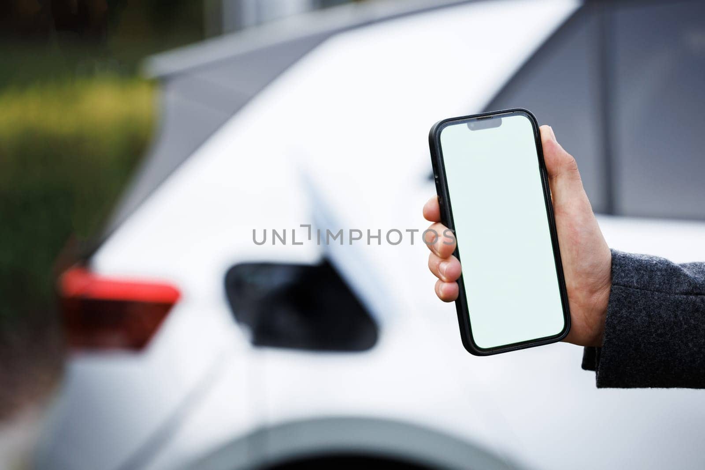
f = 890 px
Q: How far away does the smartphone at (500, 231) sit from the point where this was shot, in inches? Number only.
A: 21.2
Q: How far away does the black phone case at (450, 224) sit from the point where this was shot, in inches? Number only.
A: 21.1
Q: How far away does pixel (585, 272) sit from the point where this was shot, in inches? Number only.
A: 22.9
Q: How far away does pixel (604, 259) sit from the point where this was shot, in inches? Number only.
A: 22.9
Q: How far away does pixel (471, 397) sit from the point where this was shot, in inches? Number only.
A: 28.9
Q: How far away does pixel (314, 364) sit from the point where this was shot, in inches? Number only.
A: 30.7
